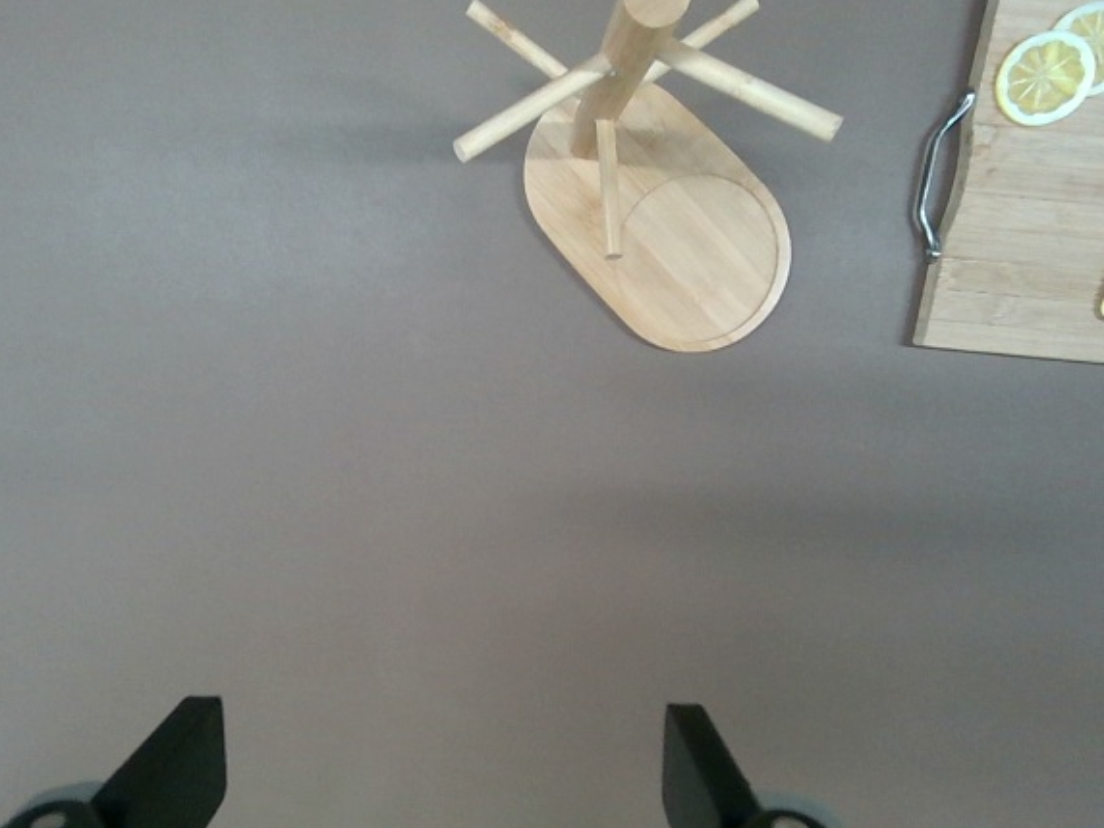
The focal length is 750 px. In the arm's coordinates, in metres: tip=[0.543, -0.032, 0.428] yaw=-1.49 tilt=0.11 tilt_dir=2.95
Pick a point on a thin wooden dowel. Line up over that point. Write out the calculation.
Thin wooden dowel: at (732, 82)
Going straight down, the gripper lands at: (495, 435)
Gap right in the image ≈ 0.102 m
Gap up in the image ≈ 0.180 m
Image right, in the arm's axes = (cos(yaw), sin(yaw)) = (cos(-1.49), sin(-1.49)) = (0.081, -0.997)
Image up, in the arm's axes = (-sin(yaw), cos(yaw)) = (0.997, 0.081)
Move = gap right · image right + gap up · image up = 0.102 · (0.081, -0.997) + 0.180 · (0.997, 0.081) = (0.188, -0.087) m
New position = tip + move = (0.543, -0.032) + (0.188, -0.087) = (0.731, -0.119) m
Distance to move = √(0.188² + (-0.087)²) = 0.207 m
Already lined up (within 0.02 m)? 0.207 ≥ 0.02, so no
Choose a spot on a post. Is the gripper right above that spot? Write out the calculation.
Post: at (634, 27)
Going straight down, the gripper lands at: (495, 435)
Gap right in the image ≈ 0.061 m
Gap up in the image ≈ 0.194 m
Image right, in the arm's axes = (cos(yaw), sin(yaw)) = (cos(-1.49), sin(-1.49)) = (0.081, -0.997)
Image up, in the arm's axes = (-sin(yaw), cos(yaw)) = (0.997, 0.081)
Move = gap right · image right + gap up · image up = 0.061 · (0.081, -0.997) + 0.194 · (0.997, 0.081) = (0.198, -0.045) m
New position = tip + move = (0.543, -0.032) + (0.198, -0.045) = (0.741, -0.077) m
Distance to move = √(0.198² + (-0.045)²) = 0.203 m
Lined up (within 0.02 m)? 0.203 ≥ 0.02, so no
